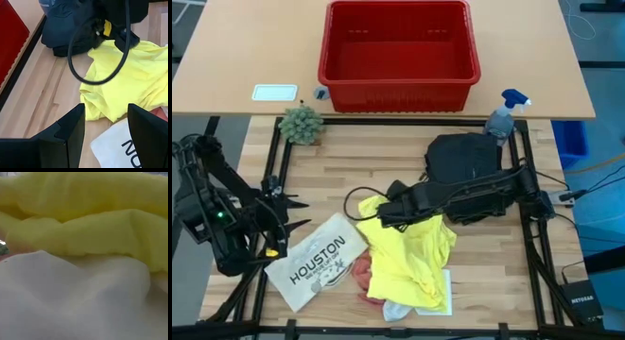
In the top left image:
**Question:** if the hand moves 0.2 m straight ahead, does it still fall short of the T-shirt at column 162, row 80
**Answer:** Yes

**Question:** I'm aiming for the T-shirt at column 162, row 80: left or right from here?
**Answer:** right

